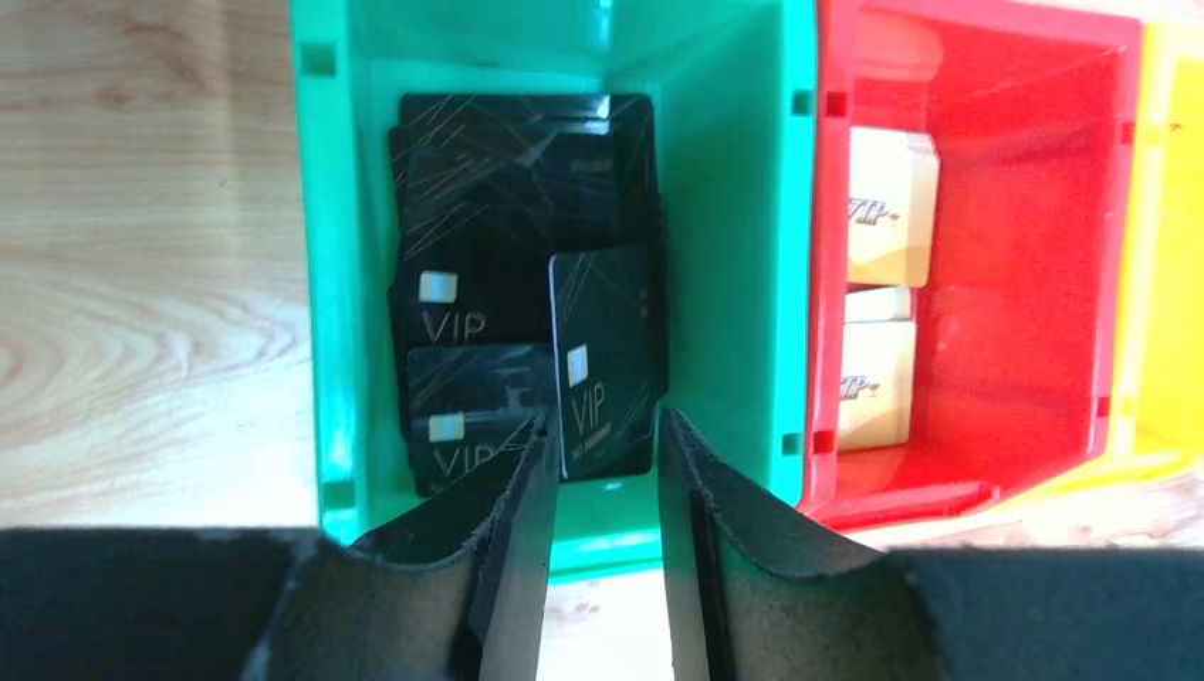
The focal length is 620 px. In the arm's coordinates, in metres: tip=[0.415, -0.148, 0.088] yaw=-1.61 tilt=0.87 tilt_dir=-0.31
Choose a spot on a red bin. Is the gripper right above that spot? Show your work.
Red bin: pixel (1005, 77)
Where the gripper would land: (560, 390)
Offset right in the image ≈ 0.149 m
Offset up in the image ≈ 0.108 m
Image right, in the arm's axes = (cos(yaw), sin(yaw)) = (cos(-1.61), sin(-1.61)) = (-0.039, -0.999)
Image up, in the arm's axes = (-sin(yaw), cos(yaw)) = (0.999, -0.039)
Move = offset right × image right + offset up × image up = 0.149 × (-0.039, -0.999) + 0.108 × (0.999, -0.039) = (0.102, -0.153) m
Goal = tip + move = (0.415, -0.148) + (0.102, -0.153) = (0.517, -0.301) m
Distance to move = √(0.102² + (-0.153)²) = 0.184 m
Lined up (within 0.02 m)? 0.184 ≥ 0.02, so no
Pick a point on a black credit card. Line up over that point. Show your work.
Black credit card: pixel (608, 393)
Where the gripper would land: (560, 390)
Offset right in the image ≈ 0.017 m
Offset up in the image ≈ -0.002 m
Image right, in the arm's axes = (cos(yaw), sin(yaw)) = (cos(-1.61), sin(-1.61)) = (-0.039, -0.999)
Image up, in the arm's axes = (-sin(yaw), cos(yaw)) = (0.999, -0.039)
Move = offset right × image right + offset up × image up = 0.017 × (-0.039, -0.999) + (-0.002) × (0.999, -0.039) = (-0.003, -0.017) m
Goal = tip + move = (0.415, -0.148) + (-0.003, -0.017) = (0.412, -0.165) m
Distance to move = √((-0.003)² + (-0.017)²) = 0.017 m
Lined up to begin with (within 0.02 m)? 0.017 < 0.02, so yes
